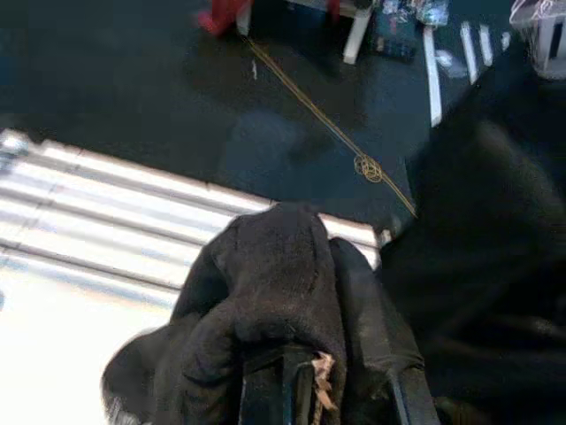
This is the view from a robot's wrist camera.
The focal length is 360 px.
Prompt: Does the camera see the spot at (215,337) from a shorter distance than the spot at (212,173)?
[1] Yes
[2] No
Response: [1] Yes

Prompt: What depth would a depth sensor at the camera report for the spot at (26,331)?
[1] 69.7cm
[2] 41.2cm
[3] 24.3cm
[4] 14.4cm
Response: [1] 69.7cm

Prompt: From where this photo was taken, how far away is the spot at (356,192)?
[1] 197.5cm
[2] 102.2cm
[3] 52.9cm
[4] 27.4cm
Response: [2] 102.2cm

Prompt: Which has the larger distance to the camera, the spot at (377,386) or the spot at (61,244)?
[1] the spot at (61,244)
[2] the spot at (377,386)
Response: [1] the spot at (61,244)

